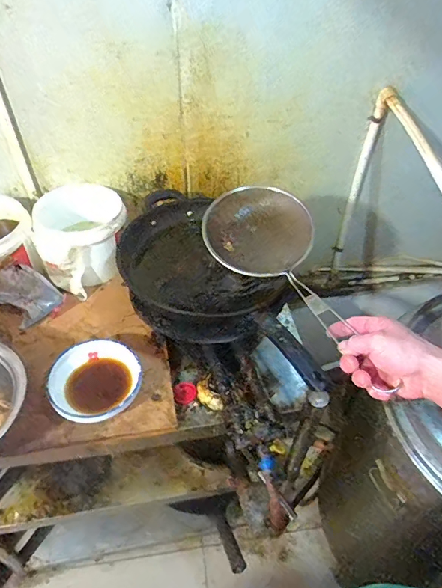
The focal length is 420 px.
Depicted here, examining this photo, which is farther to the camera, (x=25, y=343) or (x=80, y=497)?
(x=80, y=497)

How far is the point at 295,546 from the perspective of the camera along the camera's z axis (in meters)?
1.367

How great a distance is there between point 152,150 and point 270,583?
1301 mm

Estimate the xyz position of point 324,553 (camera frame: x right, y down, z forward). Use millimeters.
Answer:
(333, 839, 1361)

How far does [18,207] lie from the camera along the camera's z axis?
0.912 metres

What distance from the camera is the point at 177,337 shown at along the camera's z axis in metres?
0.777

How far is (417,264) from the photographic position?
1362mm

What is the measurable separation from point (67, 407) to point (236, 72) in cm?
72.3

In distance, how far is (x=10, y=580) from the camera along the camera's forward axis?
125.6cm

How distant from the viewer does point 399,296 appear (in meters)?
1.441

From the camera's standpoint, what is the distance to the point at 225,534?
1.160m

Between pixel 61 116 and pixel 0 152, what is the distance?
0.515 feet

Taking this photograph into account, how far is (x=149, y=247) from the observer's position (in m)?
0.864

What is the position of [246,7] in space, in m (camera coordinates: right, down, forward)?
(0.046, -0.532, 0.779)

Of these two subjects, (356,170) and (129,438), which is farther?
(356,170)

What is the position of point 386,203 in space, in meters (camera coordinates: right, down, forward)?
(0.468, -0.258, 1.193)

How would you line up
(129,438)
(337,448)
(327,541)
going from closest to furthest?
(129,438), (337,448), (327,541)

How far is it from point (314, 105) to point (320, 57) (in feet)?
0.319

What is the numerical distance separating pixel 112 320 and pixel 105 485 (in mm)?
423

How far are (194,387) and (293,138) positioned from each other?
2.027ft

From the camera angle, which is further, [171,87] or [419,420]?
[171,87]

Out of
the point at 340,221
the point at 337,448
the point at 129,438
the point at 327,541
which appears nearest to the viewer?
the point at 129,438

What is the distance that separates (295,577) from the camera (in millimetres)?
1310
